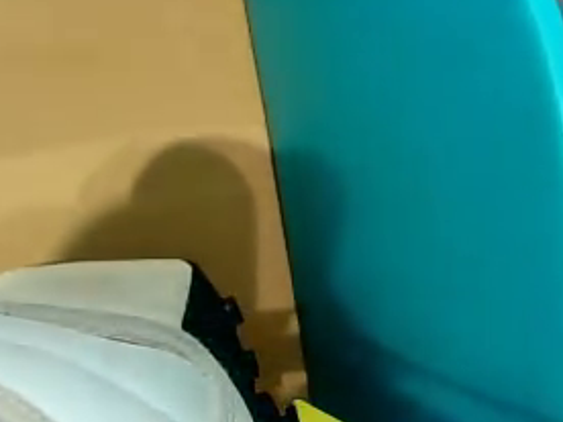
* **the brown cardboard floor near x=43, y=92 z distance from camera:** 0.153 m
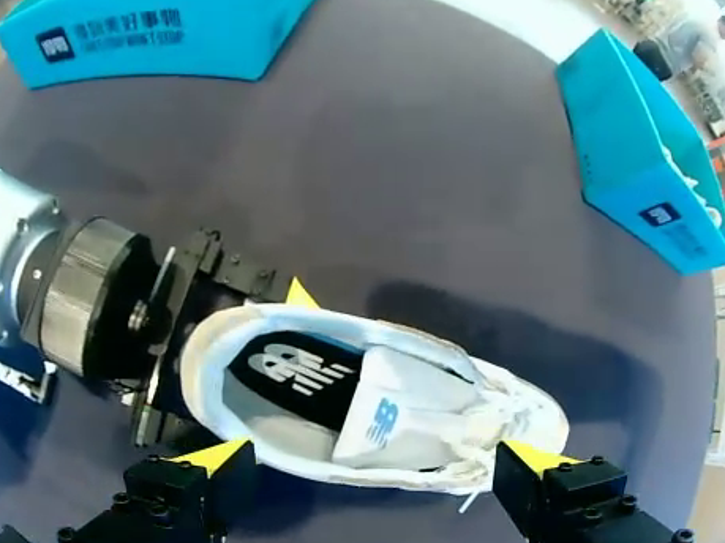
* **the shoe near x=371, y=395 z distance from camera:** 0.154 m
